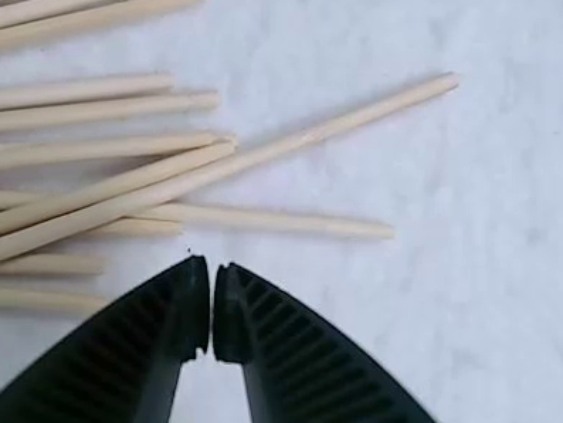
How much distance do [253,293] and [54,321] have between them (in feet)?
0.244

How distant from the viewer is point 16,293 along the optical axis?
0.549 ft

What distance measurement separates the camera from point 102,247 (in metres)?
0.176

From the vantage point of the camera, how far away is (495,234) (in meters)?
0.198

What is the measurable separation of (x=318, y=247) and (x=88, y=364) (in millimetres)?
97

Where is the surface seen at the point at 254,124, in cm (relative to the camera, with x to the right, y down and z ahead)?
(-0.8, -2.6, 19.0)

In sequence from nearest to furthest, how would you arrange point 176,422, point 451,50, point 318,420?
point 318,420, point 176,422, point 451,50

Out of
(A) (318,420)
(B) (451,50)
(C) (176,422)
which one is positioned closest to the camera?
(A) (318,420)

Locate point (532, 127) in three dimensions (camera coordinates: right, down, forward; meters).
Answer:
(0.079, -0.027, 0.206)

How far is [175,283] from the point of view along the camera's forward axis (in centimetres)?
12.6

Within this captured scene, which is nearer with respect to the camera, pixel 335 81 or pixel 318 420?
pixel 318 420

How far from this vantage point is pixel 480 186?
0.654ft

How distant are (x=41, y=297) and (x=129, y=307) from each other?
6.3 cm

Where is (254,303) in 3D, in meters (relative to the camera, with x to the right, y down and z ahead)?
(-0.005, 0.017, 0.119)

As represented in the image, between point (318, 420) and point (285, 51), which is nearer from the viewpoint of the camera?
point (318, 420)

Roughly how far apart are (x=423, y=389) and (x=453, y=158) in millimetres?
70

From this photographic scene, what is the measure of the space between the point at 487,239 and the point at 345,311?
5.0cm

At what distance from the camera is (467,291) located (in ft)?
0.633

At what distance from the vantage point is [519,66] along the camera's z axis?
209mm

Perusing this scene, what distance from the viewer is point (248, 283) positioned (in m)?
0.127

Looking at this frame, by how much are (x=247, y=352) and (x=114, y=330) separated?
0.076 ft

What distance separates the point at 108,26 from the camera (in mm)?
187

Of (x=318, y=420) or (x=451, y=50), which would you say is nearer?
(x=318, y=420)
